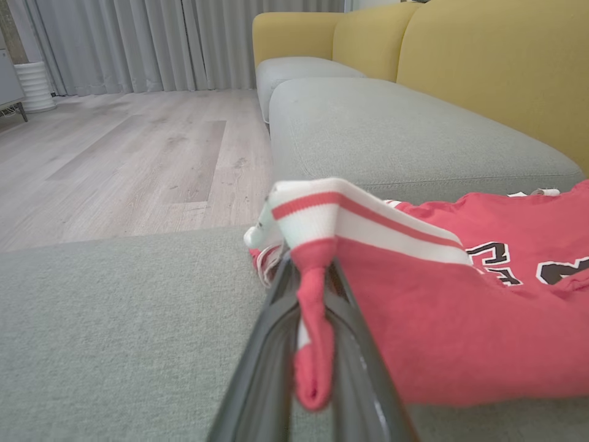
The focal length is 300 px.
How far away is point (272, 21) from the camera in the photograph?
2.345 metres

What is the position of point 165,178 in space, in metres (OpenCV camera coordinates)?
(-0.541, -0.177, 1.294)

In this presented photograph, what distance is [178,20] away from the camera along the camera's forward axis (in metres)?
2.906

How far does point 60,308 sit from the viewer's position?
0.206 meters

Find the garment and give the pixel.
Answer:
(498,320)

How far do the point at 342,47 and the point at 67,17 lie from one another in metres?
2.561

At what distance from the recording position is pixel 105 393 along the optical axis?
0.488 ft

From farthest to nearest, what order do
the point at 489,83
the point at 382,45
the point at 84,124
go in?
the point at 84,124, the point at 382,45, the point at 489,83

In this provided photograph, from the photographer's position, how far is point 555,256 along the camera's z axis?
0.211 m

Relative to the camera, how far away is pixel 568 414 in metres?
0.123

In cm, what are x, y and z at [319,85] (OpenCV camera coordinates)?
(9.0, -47.6, 106.7)

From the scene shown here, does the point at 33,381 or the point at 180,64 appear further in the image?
the point at 180,64

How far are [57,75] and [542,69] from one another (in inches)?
151.08

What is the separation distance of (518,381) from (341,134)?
0.530 m

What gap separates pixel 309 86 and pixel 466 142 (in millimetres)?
658

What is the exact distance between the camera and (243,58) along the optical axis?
3136 millimetres

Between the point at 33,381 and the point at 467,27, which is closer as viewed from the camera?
the point at 33,381

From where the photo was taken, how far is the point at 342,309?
2.92 inches

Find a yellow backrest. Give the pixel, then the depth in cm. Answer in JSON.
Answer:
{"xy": [529, 80], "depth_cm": 69.9}
